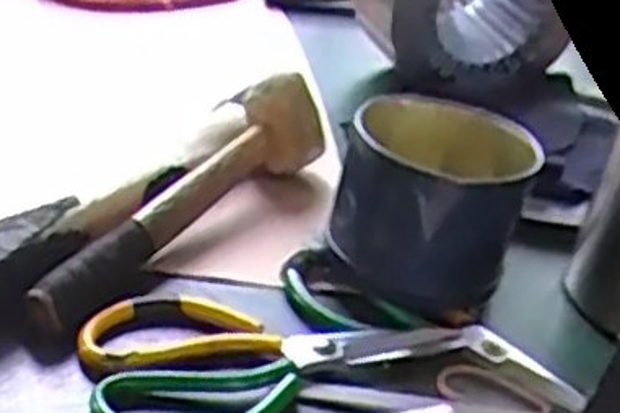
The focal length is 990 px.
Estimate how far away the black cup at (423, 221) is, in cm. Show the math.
Edge pixels: (467, 104), (392, 303)
Real size across the view ~ 11.7 cm
Apparent size = sqrt((467 - 392)**2 + (303 - 104)**2) = 213 px
Distance = focal length * real size / apparent size = 990 * 11.7 / 213 = 54.4 cm
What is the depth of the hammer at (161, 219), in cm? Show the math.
Edge pixels: (25, 312), (315, 101)
Real size across the view ~ 20.8 cm
Apparent size = sqrt((315 - 25)**2 + (312 - 101)**2) = 359 px
Distance = focal length * real size / apparent size = 990 * 20.8 / 359 = 57.4 cm
